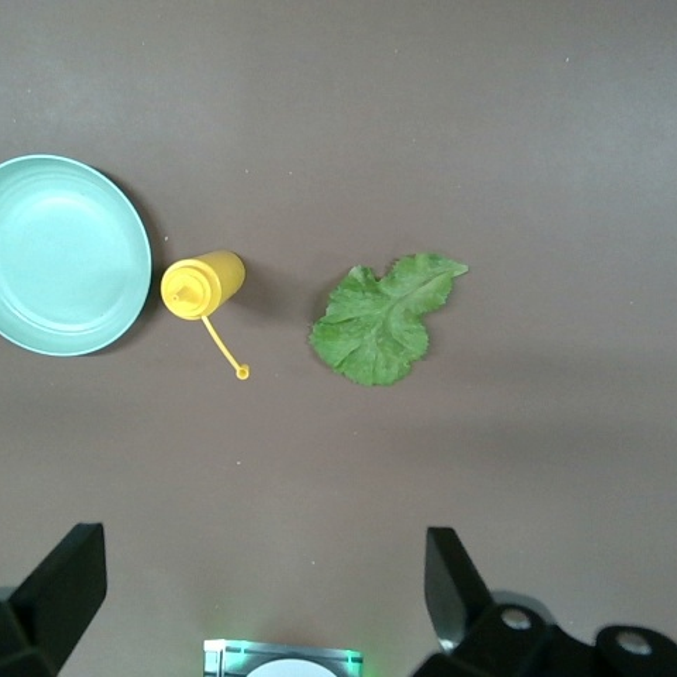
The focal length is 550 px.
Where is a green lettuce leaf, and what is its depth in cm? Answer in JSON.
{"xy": [370, 337], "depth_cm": 56.2}
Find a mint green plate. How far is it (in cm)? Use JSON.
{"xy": [54, 261], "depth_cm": 55.9}
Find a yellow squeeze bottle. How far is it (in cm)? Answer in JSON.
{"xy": [200, 282], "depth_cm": 41.1}
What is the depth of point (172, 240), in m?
0.555
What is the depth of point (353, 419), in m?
0.595
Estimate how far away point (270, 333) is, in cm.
57.6
